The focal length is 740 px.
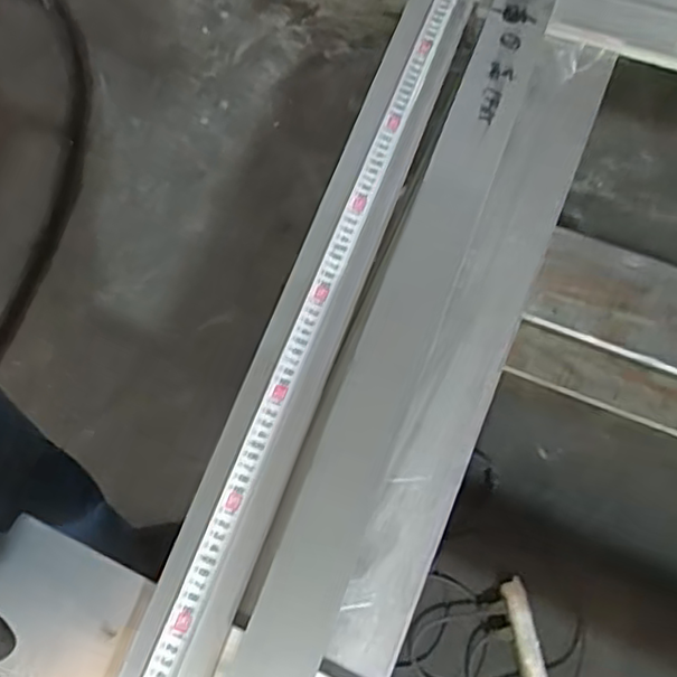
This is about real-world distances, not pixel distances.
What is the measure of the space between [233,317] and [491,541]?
613 millimetres

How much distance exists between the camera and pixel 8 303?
1439mm

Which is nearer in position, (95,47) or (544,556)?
(544,556)

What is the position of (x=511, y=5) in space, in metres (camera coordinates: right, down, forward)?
(0.170, -0.331, 0.789)

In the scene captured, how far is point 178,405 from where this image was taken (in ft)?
4.424

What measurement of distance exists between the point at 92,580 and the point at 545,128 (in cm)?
62.2

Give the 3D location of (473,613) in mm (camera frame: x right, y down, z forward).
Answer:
(214, 441, 1170)

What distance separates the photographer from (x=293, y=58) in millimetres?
1674

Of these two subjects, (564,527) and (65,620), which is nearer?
(65,620)

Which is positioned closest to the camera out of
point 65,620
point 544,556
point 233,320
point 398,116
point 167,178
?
point 65,620

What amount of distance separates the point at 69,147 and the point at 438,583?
113.8 centimetres

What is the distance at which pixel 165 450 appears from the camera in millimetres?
1324

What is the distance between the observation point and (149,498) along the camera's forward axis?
129.1cm

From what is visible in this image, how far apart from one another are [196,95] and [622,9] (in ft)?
3.218

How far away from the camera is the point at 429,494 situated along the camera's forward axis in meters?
0.658

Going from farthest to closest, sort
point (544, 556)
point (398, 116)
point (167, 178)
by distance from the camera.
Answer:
point (167, 178), point (544, 556), point (398, 116)

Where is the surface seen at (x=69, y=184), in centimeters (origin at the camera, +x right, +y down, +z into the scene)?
(-55.7, -31.7, 151.6)

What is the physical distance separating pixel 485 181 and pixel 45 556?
533 mm

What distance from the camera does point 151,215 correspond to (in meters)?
1.509

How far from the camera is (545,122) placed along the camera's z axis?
80.5 cm

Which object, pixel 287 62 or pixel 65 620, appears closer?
pixel 65 620

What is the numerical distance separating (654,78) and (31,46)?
4.330ft

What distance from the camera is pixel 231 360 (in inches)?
53.66
